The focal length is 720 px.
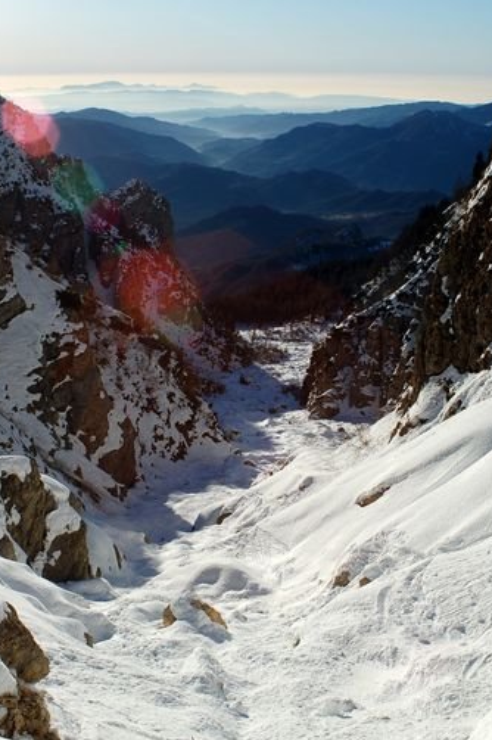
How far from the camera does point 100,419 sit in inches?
1727

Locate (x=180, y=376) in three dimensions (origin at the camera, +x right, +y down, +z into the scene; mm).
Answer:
(-5042, 520, 55250)

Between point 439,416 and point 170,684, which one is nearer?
point 170,684

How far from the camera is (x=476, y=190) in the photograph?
35289 millimetres

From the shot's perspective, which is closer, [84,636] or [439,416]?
[84,636]

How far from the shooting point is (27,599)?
18475mm

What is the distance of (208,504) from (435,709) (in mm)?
27956

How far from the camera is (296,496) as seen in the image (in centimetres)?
3421

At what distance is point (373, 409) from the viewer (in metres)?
51.1

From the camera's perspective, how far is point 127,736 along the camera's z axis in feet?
37.7

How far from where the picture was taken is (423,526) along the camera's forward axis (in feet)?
66.6

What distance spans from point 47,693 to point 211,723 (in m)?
3.34

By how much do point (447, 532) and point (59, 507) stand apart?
15.3 meters

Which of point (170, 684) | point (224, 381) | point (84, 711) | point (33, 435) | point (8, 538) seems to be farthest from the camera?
point (224, 381)

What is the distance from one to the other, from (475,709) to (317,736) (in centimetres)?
295

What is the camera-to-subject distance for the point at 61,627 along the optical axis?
1771cm

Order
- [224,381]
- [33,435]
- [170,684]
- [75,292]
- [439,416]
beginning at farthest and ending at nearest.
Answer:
1. [224,381]
2. [75,292]
3. [33,435]
4. [439,416]
5. [170,684]

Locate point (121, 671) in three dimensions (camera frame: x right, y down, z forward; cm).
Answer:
(-272, 659, 1559)

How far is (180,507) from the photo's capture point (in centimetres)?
4097

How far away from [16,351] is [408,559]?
28.8 metres

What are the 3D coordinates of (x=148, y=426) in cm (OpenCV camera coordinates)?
(-662, 384, 4848)

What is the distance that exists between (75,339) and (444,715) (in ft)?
114

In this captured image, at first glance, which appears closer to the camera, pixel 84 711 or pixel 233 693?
pixel 84 711
